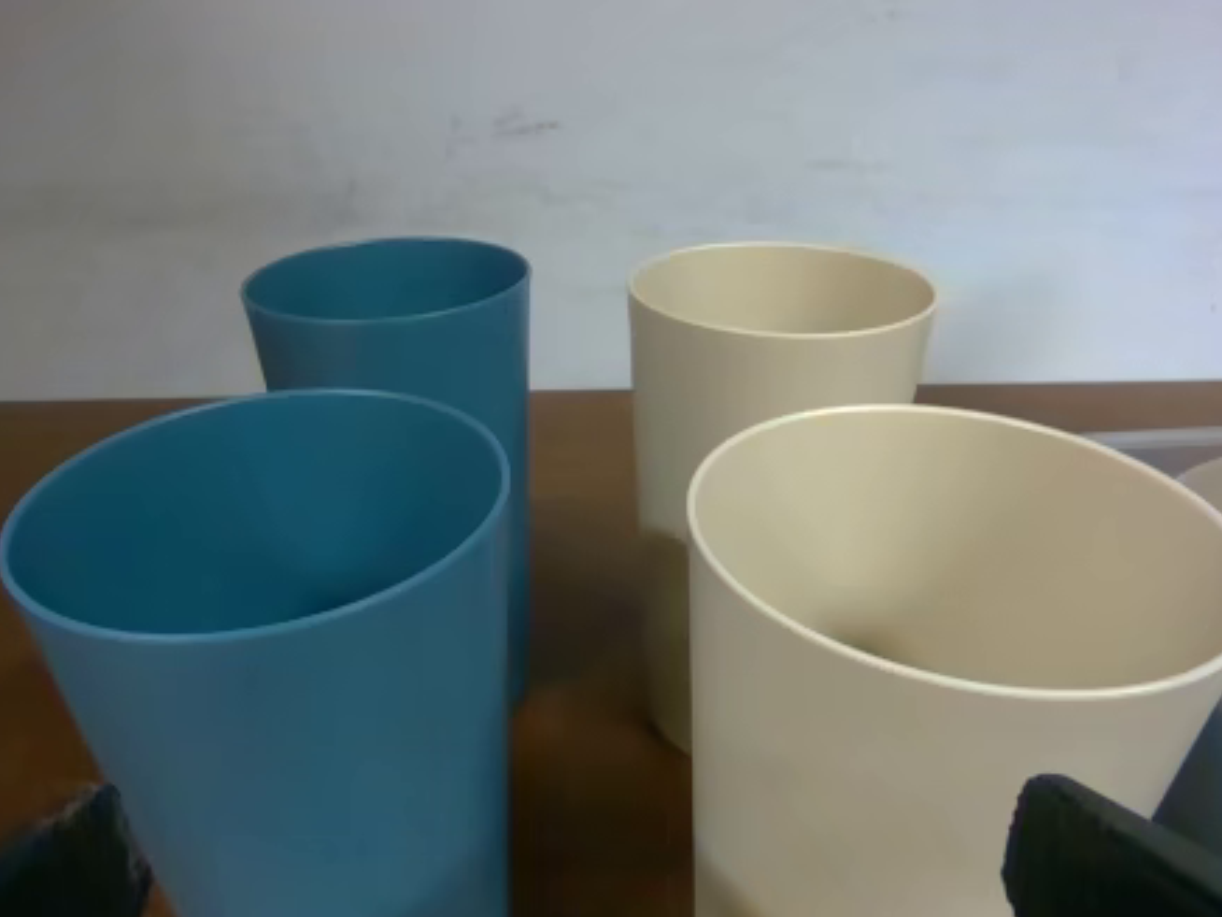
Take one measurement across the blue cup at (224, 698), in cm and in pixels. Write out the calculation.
Actual size ≈ 7.4 cm
Edge pixels: (64, 698), (505, 700)
Size in pixels = √((505 − 64)² + (700 − 698)²) = 441 px
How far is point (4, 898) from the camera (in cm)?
7.3
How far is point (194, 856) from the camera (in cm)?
15.5
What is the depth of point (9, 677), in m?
0.38
